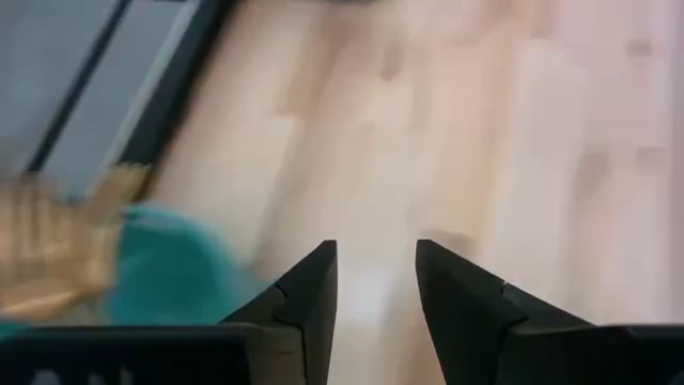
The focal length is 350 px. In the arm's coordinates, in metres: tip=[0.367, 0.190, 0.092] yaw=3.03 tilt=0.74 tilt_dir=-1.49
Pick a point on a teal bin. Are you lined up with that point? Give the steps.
Teal bin: at (160, 266)
Going straight down, the gripper lands at: (393, 289)
Gap right in the picture ≈ -0.146 m
Gap up in the picture ≈ 0.016 m
Picture right, in the arm's axes = (cos(yaw), sin(yaw)) = (cos(3.03), sin(3.03)) = (-0.994, 0.111)
Picture up, in the arm's axes = (-sin(yaw), cos(yaw)) = (-0.111, -0.994)
Move = gap right × picture right + gap up × picture up = -0.146 × (-0.994, 0.111) + 0.016 × (-0.111, -0.994) = (0.143, -0.032) m
New position = tip + move = (0.367, 0.190) + (0.143, -0.032) = (0.510, 0.158) m
Distance to move = √(0.143² + (-0.032)²) = 0.147 m
Lined up (within 0.02 m)? 0.147 ≥ 0.02, so no
